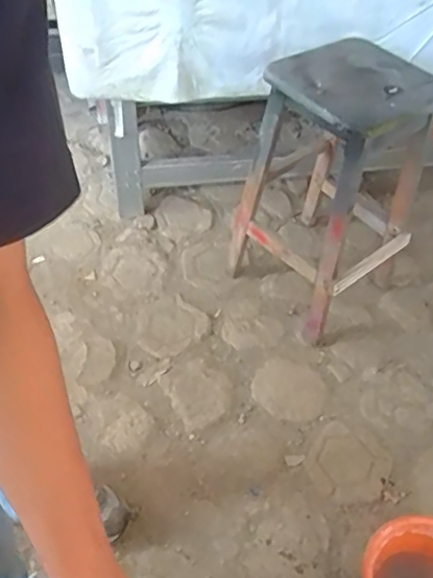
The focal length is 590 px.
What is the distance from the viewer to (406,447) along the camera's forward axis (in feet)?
4.185

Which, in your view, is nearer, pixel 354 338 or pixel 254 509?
pixel 254 509

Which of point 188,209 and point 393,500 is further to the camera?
point 188,209

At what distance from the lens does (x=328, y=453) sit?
1281 millimetres

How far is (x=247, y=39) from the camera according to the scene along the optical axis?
1.348 metres

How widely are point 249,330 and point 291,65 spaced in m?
0.613

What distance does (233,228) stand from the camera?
161.7 centimetres

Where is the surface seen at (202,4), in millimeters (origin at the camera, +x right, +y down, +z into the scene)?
(-28, -605, 1294)

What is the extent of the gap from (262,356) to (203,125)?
2.754 feet

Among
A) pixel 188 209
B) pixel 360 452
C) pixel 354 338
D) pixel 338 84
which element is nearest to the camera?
pixel 338 84

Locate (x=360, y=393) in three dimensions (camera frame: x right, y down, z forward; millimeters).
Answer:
(340, 246, 1375)

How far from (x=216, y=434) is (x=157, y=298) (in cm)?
42.3

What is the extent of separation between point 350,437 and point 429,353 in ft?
1.062

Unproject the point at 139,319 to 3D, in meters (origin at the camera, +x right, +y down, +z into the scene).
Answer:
(-0.198, 0.078, 1.517)

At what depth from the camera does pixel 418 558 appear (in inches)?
40.59

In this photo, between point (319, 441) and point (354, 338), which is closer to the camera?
point (319, 441)

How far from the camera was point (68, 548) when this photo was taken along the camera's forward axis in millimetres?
385

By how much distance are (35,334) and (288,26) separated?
1148 millimetres

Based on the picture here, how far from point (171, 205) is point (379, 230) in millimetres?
646

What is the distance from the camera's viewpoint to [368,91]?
1167mm

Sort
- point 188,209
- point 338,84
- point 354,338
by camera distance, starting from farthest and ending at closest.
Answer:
point 188,209 → point 354,338 → point 338,84

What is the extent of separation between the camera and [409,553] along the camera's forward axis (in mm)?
1036

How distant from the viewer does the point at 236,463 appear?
1.262m
